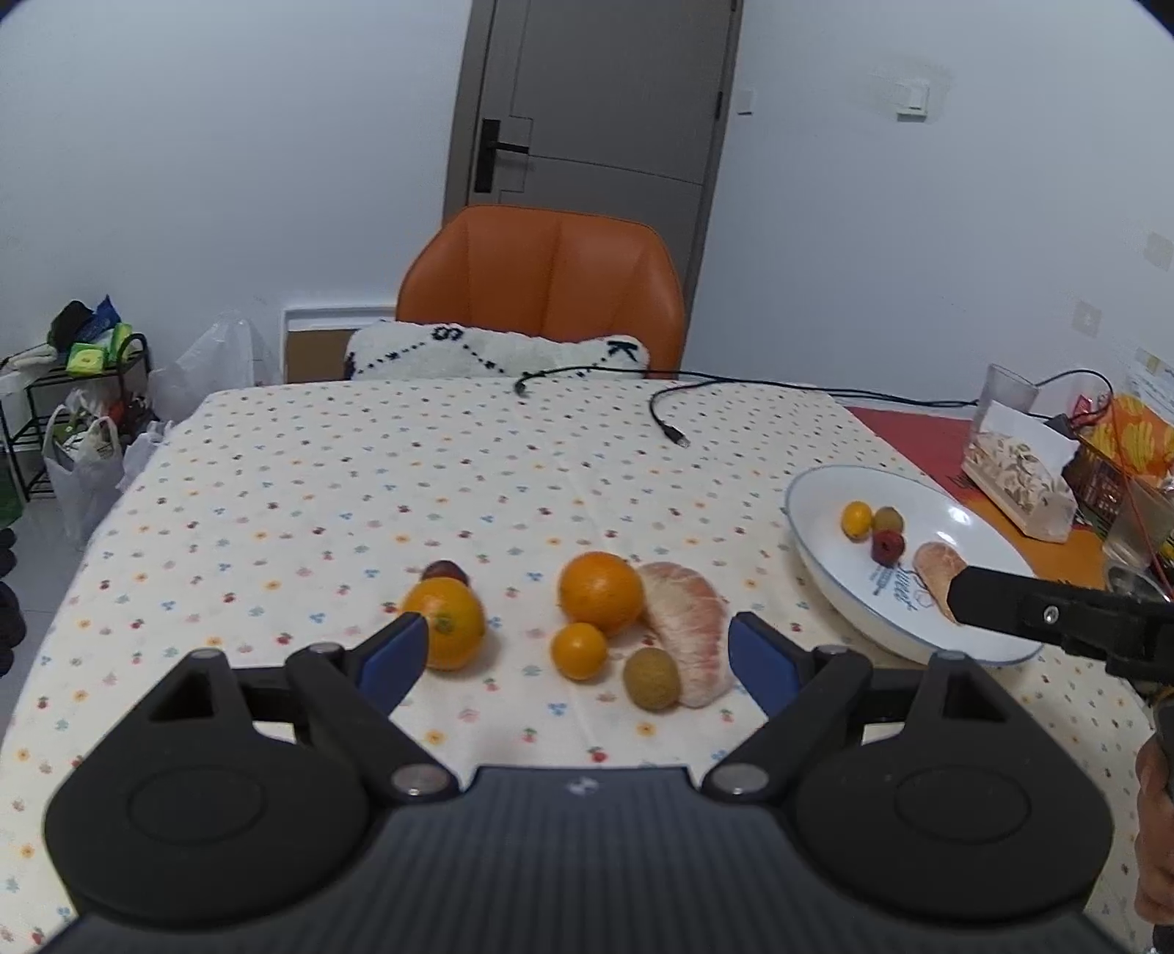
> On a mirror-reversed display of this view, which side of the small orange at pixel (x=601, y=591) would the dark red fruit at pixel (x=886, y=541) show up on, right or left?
left
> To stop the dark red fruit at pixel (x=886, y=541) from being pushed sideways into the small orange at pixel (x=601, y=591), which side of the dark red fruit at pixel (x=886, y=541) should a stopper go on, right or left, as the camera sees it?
left
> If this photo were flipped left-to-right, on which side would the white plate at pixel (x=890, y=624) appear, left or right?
left
